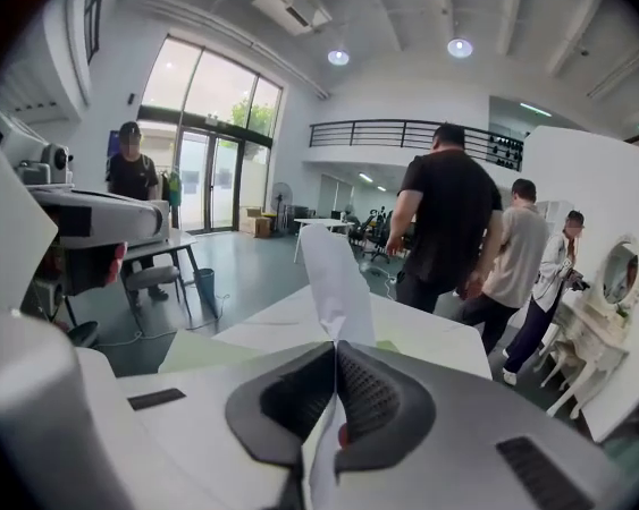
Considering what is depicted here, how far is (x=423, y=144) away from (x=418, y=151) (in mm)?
315

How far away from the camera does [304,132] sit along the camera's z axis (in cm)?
601.2

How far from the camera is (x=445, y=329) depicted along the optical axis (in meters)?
0.523

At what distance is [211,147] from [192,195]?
1.428 m

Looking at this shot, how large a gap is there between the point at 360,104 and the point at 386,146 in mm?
2067

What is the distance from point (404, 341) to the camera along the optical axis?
0.470 metres

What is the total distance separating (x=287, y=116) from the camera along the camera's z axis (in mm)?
5233

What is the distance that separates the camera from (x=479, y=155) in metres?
3.278

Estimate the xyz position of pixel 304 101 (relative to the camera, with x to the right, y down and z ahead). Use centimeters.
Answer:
(-71.1, -594.2, 545.7)

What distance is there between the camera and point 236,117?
420.3 cm

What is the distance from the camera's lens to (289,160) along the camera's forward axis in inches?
235.35

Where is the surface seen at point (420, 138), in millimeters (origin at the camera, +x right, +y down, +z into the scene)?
(2923, -3527, 4081)

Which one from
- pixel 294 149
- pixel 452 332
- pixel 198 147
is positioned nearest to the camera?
pixel 452 332

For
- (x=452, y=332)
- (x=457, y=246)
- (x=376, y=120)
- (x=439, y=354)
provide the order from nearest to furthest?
1. (x=439, y=354)
2. (x=452, y=332)
3. (x=457, y=246)
4. (x=376, y=120)

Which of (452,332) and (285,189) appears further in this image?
(285,189)

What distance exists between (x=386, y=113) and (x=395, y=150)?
56.57 inches

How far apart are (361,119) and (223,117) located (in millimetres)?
4371

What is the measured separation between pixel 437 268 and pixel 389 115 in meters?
6.116

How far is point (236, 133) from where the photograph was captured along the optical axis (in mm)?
4340

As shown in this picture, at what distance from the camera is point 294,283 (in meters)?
2.711

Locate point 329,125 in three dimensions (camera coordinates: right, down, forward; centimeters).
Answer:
(28.6, -495.1, 570.4)

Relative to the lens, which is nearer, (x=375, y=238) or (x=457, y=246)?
(x=457, y=246)

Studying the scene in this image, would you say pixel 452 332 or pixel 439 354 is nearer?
pixel 439 354
